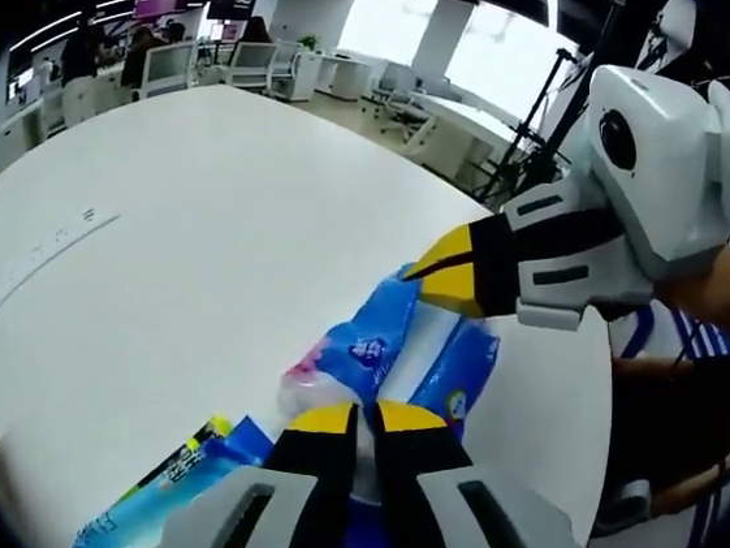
How far is the spot at pixel (x=345, y=393) from where the picture was taken, in centimetres? Round it. Digits only.
=> 11
Estimate the distance from the camera to the spot at pixel (x=327, y=165). [centimetres] Round it. Digits only.
=> 36
Is the separation between the spot at pixel (x=422, y=400) and the camera under 20 centimetres?
=> Yes.
quick q: the spot at pixel (x=424, y=76) farther from cam than the spot at pixel (x=522, y=444)?
=> Yes.
